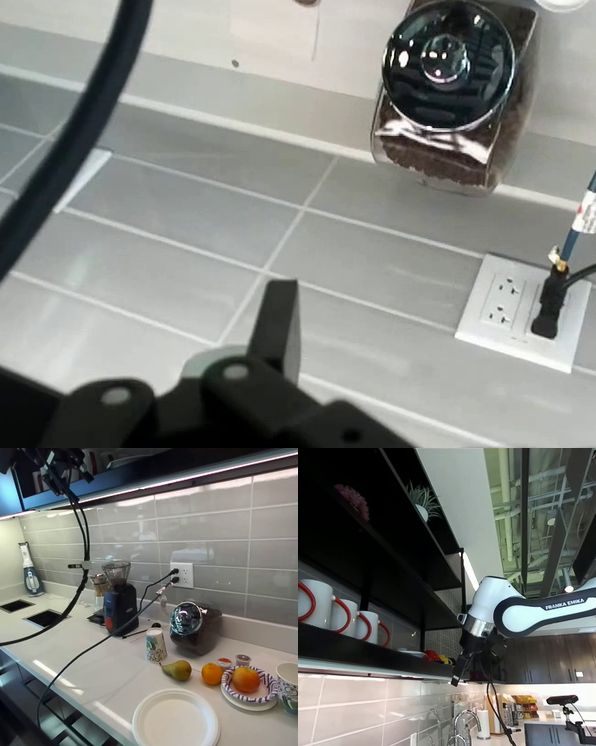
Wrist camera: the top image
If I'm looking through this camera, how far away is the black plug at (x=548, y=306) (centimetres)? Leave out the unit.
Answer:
66.0
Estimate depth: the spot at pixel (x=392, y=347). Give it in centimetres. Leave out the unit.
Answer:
68.4
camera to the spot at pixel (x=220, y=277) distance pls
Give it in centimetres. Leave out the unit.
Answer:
78.2
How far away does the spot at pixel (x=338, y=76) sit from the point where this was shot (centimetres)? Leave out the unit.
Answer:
93.2
